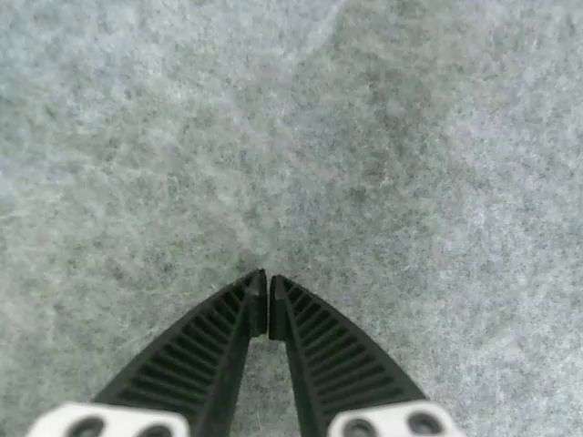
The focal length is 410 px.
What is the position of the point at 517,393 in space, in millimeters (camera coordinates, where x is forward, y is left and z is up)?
(151, -84, -66)

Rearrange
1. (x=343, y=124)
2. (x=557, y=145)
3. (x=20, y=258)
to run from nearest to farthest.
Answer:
(x=20, y=258) → (x=343, y=124) → (x=557, y=145)

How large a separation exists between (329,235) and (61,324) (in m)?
0.08

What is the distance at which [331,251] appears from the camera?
13.7cm

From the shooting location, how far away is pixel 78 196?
0.391ft

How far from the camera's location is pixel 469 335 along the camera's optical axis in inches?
5.82

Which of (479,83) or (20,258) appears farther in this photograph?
(479,83)

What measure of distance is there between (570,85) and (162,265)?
165mm

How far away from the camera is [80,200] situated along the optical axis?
0.391ft

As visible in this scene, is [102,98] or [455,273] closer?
[102,98]

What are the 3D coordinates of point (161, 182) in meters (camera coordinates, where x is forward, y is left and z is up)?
(0.124, 0.037, 0.009)

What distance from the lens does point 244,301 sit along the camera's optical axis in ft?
0.35

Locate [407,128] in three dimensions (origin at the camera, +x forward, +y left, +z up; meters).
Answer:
(0.144, -0.042, 0.029)

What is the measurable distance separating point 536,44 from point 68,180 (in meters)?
0.17

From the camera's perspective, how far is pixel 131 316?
0.399ft

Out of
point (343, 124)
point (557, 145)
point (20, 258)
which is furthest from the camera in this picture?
point (557, 145)

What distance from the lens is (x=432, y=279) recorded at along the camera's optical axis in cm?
14.5

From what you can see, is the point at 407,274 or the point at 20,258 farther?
the point at 407,274

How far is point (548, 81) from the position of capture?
6.21 inches

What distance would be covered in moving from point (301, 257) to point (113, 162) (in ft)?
0.21

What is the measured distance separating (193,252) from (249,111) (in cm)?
4.7

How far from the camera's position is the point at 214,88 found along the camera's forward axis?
0.13 meters

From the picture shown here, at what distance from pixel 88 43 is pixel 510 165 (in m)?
0.15
